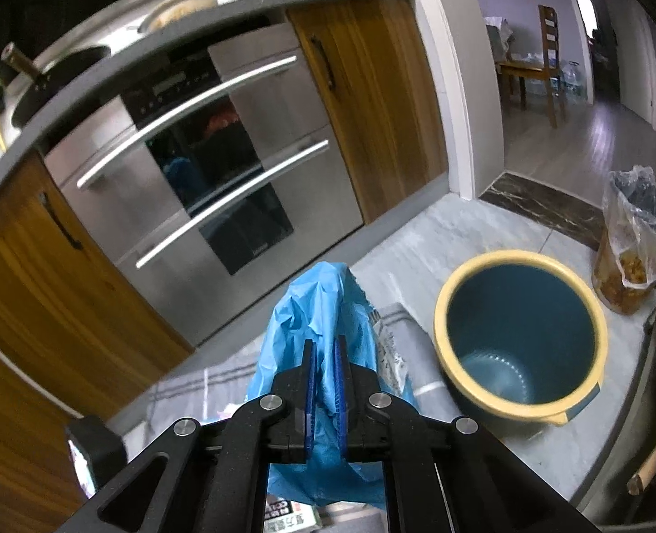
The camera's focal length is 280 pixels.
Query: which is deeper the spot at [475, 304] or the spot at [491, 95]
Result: The spot at [491, 95].
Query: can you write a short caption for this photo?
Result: gripper holding a blue plastic bag in a kitchen
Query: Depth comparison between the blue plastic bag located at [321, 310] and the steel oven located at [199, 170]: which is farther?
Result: The steel oven.
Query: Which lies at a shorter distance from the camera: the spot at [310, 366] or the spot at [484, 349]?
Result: The spot at [310, 366].
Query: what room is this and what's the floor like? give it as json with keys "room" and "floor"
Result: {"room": "kitchen", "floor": "light grey tiles"}
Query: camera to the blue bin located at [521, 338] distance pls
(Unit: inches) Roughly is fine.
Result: 17 inches.
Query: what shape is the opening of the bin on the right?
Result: round
